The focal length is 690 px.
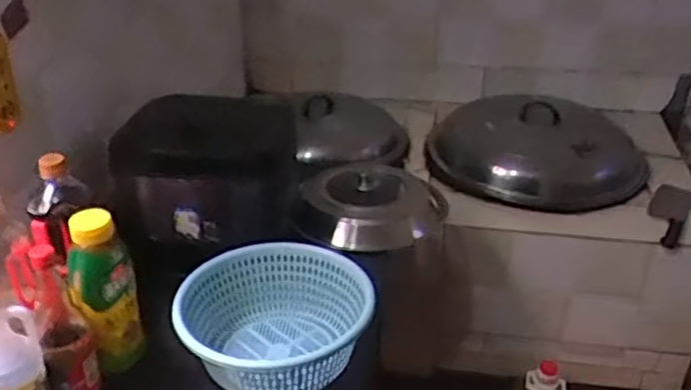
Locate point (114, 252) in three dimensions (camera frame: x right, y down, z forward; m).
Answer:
(-0.304, 0.076, 0.913)

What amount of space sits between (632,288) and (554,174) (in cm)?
30.0

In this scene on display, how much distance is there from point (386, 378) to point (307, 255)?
69.9 cm

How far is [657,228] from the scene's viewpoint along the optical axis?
1481mm

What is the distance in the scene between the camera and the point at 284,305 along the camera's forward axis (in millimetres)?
1071

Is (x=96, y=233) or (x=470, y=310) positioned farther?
(x=470, y=310)

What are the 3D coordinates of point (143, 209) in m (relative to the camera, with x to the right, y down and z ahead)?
(-0.327, 0.023, 1.121)

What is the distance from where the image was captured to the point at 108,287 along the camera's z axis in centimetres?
93.5

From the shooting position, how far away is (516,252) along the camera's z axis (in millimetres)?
1512

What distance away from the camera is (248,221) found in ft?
3.87

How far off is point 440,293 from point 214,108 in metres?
0.68

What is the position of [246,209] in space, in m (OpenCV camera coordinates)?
(-0.167, 0.024, 1.164)

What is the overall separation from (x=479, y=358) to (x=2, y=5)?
48.06 inches

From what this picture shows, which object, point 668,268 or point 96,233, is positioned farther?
point 668,268

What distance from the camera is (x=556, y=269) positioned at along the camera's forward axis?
59.46 inches

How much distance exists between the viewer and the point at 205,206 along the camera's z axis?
3.748ft

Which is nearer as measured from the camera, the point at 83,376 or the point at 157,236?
the point at 83,376

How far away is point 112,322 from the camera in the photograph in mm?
940

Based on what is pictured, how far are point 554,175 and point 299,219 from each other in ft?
2.22

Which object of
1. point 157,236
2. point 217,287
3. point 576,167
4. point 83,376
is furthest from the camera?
point 576,167

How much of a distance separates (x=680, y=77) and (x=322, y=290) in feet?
4.69

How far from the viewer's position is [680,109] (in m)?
2.03

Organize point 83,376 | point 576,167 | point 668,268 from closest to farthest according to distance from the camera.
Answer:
point 83,376 < point 668,268 < point 576,167
